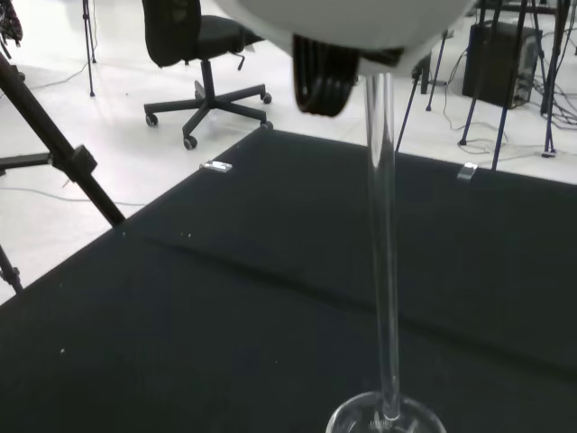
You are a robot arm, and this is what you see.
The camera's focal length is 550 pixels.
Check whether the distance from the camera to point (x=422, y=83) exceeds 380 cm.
no
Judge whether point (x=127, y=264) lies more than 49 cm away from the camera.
yes
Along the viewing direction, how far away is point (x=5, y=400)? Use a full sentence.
In camera coordinates, point (x=5, y=400) has a depth of 46.0 cm.
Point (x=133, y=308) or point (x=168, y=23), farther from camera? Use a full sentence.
Between point (x=168, y=23) and point (x=133, y=308), the one that lies farther from the camera is point (x=168, y=23).
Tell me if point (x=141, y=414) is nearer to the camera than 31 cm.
no
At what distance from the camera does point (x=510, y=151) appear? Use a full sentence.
From where the picture was taken, point (x=510, y=151) is about 236.4 cm away.
